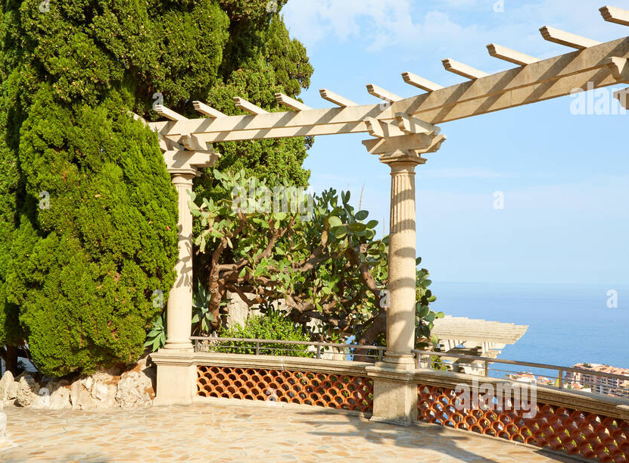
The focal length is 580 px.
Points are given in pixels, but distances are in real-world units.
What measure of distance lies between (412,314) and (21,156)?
7100 mm

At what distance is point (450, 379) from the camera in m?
9.02

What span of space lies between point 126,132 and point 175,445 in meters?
5.37

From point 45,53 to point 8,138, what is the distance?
2.54 metres

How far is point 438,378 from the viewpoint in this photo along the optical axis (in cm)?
914

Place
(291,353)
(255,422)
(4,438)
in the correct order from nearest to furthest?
(4,438) < (255,422) < (291,353)

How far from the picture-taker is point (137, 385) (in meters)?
10.5

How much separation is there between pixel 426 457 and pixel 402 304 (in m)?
2.52

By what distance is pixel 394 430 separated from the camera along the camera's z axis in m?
8.91

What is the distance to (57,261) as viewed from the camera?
31.5ft

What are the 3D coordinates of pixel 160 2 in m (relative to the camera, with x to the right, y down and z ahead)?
(-2.74, -4.06, 10.25)

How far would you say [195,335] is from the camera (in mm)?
11882

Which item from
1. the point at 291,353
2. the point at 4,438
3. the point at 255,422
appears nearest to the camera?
the point at 4,438

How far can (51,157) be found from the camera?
9618 mm

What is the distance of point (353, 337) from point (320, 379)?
1.31 metres

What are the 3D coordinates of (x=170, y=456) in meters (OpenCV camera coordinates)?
(-1.83, 2.86, 7.29)

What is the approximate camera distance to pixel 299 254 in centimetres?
1156

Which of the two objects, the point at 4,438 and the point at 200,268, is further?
the point at 200,268

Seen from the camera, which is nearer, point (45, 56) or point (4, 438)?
point (4, 438)

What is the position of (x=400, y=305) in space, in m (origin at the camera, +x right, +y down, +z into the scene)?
(1.36, 1.17, 9.41)

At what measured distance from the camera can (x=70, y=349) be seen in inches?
378

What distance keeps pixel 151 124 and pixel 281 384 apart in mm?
5340

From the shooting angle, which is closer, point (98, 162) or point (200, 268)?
point (98, 162)
